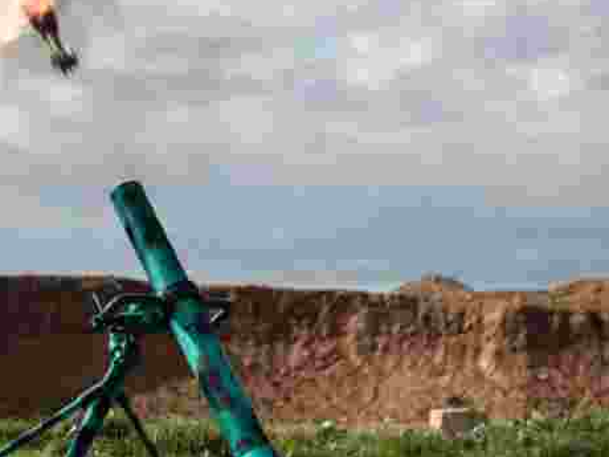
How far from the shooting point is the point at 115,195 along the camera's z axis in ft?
28.4

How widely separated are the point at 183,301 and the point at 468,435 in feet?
17.3

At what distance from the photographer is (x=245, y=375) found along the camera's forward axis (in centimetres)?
3661

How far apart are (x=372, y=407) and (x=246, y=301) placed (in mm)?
5926

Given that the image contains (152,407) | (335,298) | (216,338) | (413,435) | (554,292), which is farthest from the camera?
(554,292)

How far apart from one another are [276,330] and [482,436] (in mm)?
25792

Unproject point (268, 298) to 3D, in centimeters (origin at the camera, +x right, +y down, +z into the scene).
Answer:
(-119, 227, 3895)

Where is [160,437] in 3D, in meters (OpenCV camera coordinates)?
(-1.48, 2.14, 12.39)

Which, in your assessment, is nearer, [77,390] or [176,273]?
[176,273]

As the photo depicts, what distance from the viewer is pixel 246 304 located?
3873 cm

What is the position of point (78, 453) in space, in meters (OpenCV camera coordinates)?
(-1.64, 1.63, 8.78)

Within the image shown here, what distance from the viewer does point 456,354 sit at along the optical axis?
36.8 m

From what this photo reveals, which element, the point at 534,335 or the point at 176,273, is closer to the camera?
the point at 176,273

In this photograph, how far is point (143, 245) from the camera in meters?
8.63

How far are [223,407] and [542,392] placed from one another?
93.0 ft

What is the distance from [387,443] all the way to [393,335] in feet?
86.4

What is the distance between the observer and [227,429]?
794 cm

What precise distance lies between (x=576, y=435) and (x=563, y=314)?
25.8m

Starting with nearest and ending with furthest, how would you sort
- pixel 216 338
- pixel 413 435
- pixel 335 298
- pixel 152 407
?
pixel 216 338 < pixel 413 435 < pixel 152 407 < pixel 335 298

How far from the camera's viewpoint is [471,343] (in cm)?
3705

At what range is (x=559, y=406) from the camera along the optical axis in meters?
34.3

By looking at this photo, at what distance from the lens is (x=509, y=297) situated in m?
45.3

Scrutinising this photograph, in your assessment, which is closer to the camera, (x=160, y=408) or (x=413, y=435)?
(x=413, y=435)
